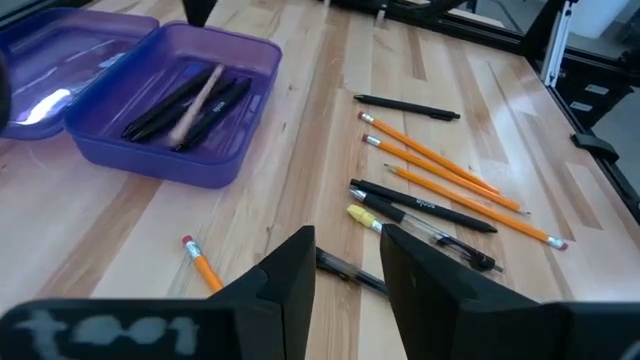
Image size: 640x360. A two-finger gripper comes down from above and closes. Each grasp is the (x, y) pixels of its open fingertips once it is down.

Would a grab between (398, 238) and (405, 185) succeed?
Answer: Yes

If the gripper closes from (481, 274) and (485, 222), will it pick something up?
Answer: No

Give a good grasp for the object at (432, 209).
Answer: [[400, 232], [413, 192]]

